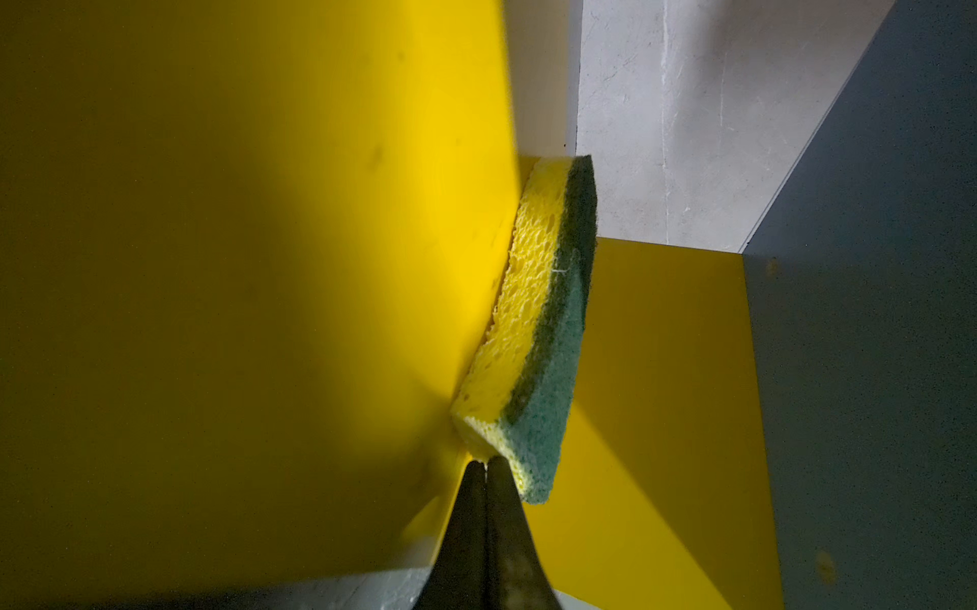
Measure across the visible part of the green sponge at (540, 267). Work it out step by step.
Real size ≈ 9.3 cm
Endpoints: (501, 454), (564, 158)
Apparent size = √((564 − 501)² + (454 − 158)²) = 303 px
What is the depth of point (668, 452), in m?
0.172
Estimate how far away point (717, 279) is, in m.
0.220
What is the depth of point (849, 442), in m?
0.118
